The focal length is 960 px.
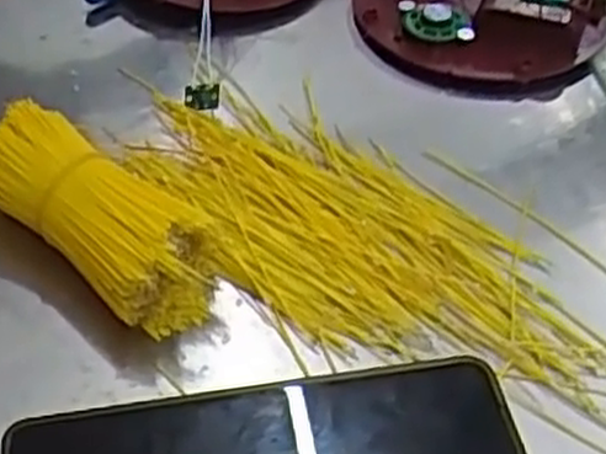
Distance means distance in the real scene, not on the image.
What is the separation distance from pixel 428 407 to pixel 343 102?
183 millimetres

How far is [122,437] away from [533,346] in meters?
0.15

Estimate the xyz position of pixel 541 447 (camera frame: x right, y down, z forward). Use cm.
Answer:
(7.7, 7.3, 32.7)

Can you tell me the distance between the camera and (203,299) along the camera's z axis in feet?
1.17

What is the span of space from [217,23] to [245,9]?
17mm

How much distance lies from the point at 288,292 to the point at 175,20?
0.598ft

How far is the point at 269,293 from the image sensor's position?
1.189 feet

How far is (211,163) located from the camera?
40.3cm

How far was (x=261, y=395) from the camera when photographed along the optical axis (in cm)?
31.6

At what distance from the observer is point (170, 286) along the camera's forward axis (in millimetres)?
344

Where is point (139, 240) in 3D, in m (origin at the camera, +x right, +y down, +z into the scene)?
(-0.057, 0.005, 0.332)

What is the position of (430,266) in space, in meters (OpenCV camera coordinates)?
(0.046, 0.015, 0.369)

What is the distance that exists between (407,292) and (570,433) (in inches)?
2.89

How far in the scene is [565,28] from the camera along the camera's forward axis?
0.45 meters

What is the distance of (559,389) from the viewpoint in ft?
1.12

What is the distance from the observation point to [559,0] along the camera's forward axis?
0.46m

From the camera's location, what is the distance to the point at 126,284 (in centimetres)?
33.0

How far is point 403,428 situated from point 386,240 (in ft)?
0.28
